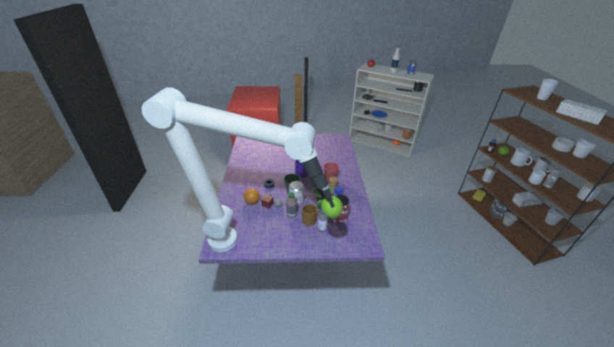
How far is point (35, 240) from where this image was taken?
214.6cm

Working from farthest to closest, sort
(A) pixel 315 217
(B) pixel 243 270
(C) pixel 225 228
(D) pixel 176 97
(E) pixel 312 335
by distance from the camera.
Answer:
(B) pixel 243 270
(E) pixel 312 335
(A) pixel 315 217
(C) pixel 225 228
(D) pixel 176 97

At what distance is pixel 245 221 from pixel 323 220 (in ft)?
1.26

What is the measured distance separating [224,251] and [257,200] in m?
0.32

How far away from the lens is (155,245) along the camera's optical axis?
213.0cm

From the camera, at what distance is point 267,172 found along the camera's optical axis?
1754mm

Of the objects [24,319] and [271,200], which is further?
[24,319]

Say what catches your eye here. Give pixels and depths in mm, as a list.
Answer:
- bottle (291, 205): 1414 mm
- mug (309, 217): 1389 mm

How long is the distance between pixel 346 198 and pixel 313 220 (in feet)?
0.61

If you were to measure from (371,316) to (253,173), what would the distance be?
1.08 meters

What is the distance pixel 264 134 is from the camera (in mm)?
1008

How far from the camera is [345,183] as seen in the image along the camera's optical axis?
1682 mm

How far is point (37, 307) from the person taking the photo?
175.4 cm

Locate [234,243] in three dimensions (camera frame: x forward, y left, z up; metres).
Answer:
(1.307, 0.318, -0.305)

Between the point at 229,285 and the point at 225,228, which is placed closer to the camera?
the point at 225,228

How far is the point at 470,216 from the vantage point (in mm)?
2420

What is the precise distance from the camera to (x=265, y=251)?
129.8 cm

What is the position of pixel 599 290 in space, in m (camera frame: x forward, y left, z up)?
(1.908, -1.863, -0.750)
